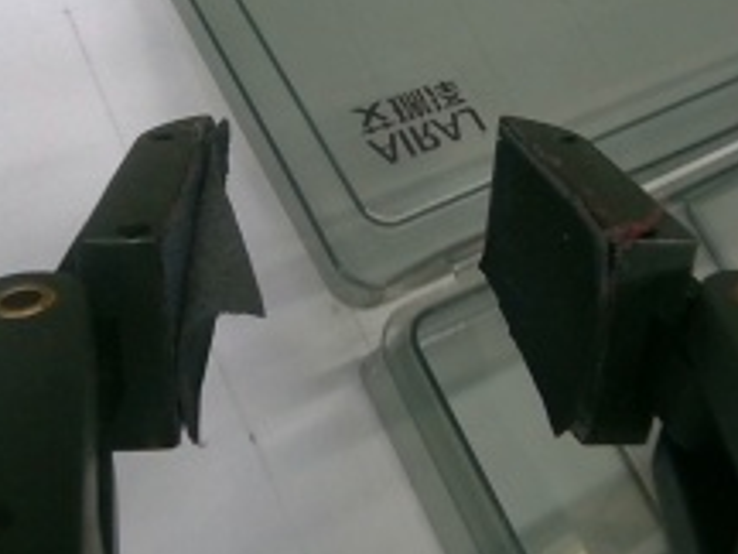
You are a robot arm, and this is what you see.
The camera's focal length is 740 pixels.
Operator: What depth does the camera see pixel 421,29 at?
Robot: 18.4 cm.
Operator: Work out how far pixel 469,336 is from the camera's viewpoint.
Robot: 16.6 cm.
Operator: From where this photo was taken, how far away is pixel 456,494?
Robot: 12.5 cm.
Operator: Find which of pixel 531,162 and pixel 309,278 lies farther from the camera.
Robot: Pixel 309,278.
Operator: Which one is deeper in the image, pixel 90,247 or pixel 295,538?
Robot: Pixel 295,538.
